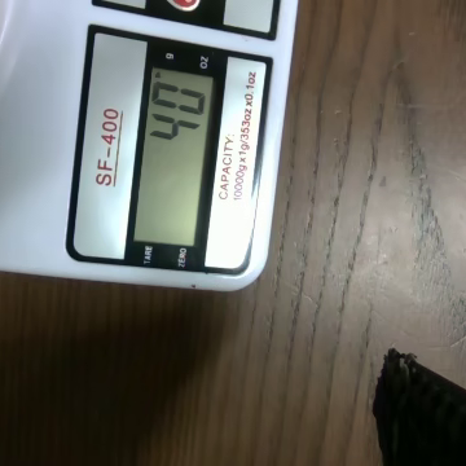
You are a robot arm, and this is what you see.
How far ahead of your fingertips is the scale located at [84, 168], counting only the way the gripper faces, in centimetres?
4.8 centimetres
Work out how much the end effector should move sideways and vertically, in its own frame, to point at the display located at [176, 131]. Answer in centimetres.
0.2 centimetres left, 4.4 centimetres up
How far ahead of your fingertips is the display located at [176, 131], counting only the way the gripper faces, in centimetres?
5.7 centimetres
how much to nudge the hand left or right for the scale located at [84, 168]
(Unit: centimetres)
2.8 centimetres left
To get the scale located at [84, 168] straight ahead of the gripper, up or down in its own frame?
up
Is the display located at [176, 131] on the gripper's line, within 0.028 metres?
no
